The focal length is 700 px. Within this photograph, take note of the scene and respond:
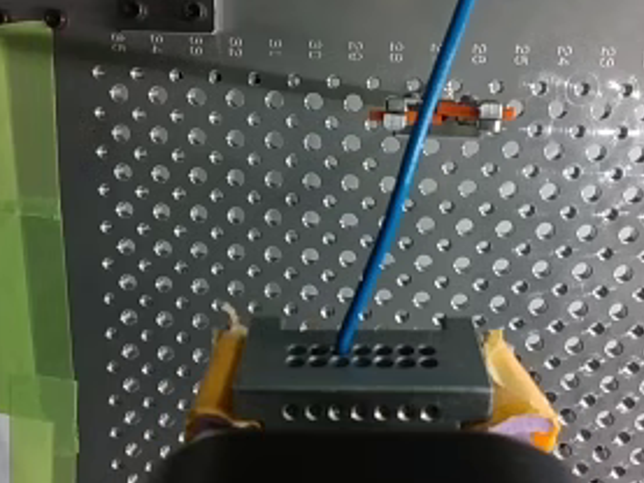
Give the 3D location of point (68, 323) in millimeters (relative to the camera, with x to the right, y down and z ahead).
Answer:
(-141, 46, 396)

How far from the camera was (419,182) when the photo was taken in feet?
1.159

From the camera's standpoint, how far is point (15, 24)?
363mm

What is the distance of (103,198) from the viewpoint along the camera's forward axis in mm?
377

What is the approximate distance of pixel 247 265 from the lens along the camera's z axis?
14.75 inches

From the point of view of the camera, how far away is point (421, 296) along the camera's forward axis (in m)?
0.368

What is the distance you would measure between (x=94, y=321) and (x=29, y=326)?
0.125ft

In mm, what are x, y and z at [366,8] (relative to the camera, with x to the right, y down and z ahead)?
(21, -112, 340)

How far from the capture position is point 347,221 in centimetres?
36.3

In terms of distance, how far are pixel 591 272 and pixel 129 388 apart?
26.0 centimetres

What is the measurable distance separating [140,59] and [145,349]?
15.5cm

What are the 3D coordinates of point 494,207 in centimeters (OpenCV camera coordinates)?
(8.7, -1.7, 35.2)

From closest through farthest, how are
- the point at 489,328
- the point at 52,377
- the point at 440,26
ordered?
the point at 440,26, the point at 489,328, the point at 52,377

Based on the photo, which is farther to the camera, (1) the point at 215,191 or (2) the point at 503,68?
(1) the point at 215,191

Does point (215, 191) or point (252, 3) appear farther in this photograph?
point (215, 191)

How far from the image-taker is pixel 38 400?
1.339 ft

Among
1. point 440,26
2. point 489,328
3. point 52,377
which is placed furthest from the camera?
point 52,377

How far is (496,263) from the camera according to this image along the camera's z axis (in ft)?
1.182

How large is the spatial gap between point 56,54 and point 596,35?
0.872ft

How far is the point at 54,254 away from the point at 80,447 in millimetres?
115

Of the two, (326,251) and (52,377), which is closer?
(326,251)

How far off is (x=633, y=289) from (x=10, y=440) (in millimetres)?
358

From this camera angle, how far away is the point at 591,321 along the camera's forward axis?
357 mm
